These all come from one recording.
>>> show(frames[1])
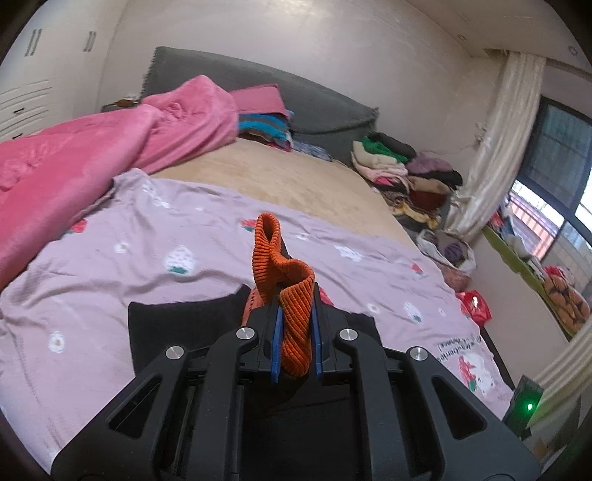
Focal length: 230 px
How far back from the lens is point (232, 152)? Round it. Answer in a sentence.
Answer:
Point (232, 152) sits about 1.1 metres away.
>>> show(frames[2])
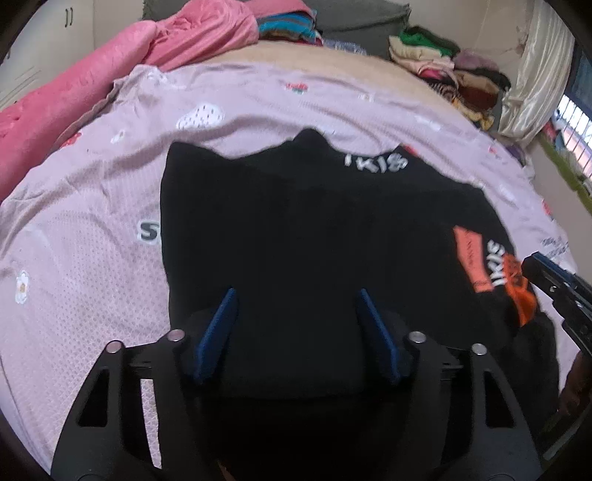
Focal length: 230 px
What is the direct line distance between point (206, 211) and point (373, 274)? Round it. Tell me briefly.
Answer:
About 0.1 metres, straight-line.
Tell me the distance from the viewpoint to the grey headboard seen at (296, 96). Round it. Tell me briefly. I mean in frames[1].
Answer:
Approximately 1.7 metres.
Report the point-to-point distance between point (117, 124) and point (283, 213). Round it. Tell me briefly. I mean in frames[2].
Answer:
0.3 metres
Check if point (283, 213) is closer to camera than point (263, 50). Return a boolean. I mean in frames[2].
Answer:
true
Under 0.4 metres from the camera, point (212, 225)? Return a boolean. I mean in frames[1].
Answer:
false
